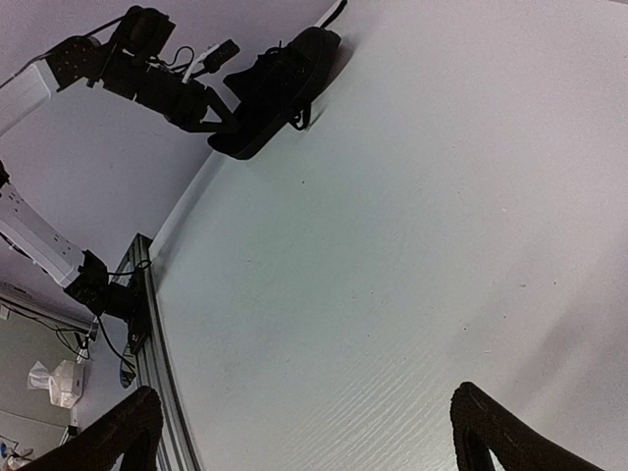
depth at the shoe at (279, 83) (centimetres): 49.8
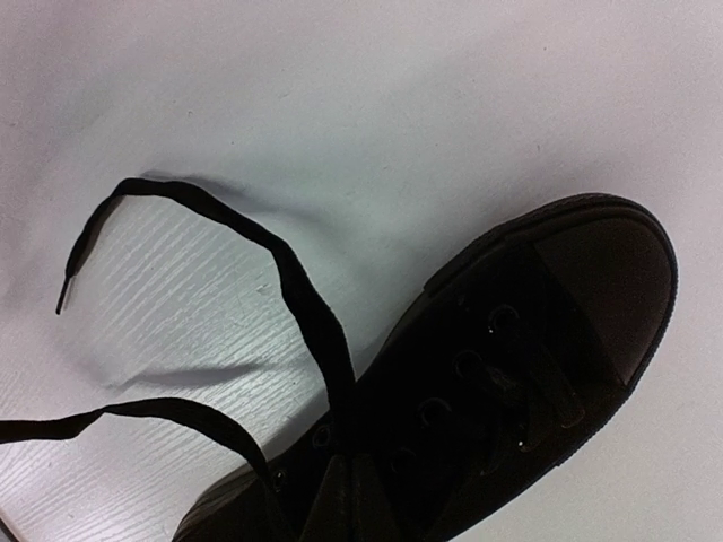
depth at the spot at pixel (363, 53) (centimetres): 14.2
